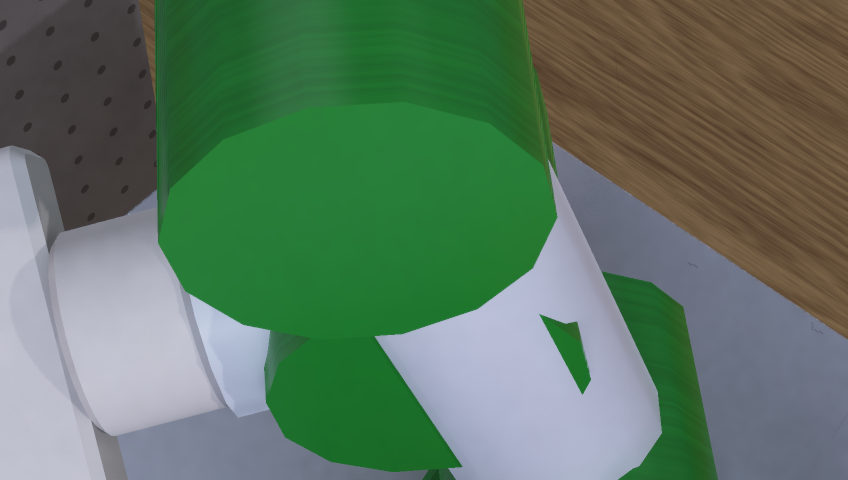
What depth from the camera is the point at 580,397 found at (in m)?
0.64

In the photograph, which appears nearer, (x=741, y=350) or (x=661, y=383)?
(x=661, y=383)

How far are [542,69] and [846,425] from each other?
102.8 centimetres

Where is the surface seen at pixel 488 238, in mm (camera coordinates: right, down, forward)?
(17, 0, 519)

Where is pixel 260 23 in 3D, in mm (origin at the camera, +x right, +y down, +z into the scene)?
(-40, -53, 492)

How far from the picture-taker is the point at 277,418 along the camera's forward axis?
0.63m

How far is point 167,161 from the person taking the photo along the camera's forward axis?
1.639 ft

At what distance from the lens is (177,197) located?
493 millimetres

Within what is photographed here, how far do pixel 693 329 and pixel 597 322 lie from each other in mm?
273

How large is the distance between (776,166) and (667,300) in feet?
3.54

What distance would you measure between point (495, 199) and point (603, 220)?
0.43m

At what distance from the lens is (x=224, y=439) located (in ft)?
2.83

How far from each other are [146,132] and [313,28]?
0.82m

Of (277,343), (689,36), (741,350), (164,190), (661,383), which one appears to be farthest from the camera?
(689,36)

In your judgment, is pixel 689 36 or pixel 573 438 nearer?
pixel 573 438

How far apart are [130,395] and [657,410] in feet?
0.62

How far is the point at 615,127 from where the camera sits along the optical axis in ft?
5.98

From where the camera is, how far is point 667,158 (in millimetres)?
1802

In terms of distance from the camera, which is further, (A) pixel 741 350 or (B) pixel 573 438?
(A) pixel 741 350

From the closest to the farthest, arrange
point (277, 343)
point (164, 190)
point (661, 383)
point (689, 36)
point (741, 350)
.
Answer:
point (164, 190) < point (277, 343) < point (661, 383) < point (741, 350) < point (689, 36)

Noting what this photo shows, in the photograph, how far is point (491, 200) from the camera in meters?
0.51

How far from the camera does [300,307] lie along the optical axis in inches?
21.15

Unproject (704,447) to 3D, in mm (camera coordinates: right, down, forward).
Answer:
(101, 75, 716)
